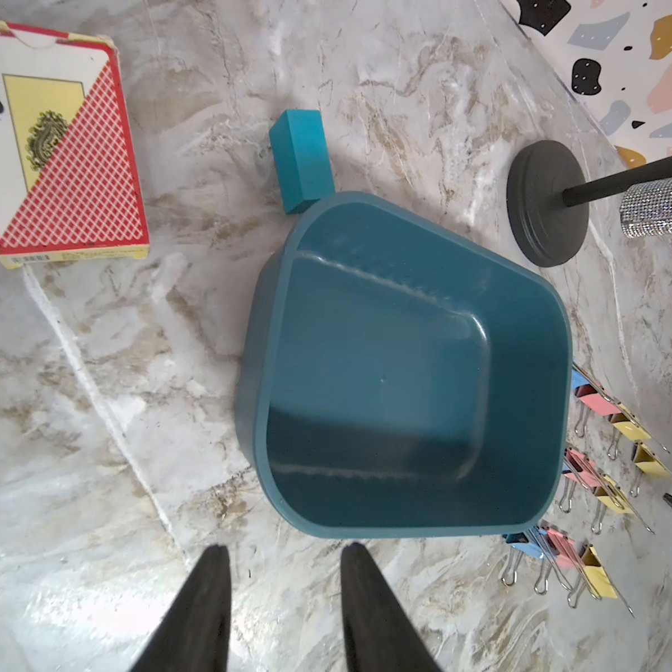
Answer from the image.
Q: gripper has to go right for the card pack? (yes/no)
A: no
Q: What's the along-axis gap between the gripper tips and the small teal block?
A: Roughly 186 mm ahead of the tips.
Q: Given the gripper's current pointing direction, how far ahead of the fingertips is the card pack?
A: Close to 129 mm.
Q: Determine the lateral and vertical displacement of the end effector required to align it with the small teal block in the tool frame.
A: 8 mm right and 80 mm up.
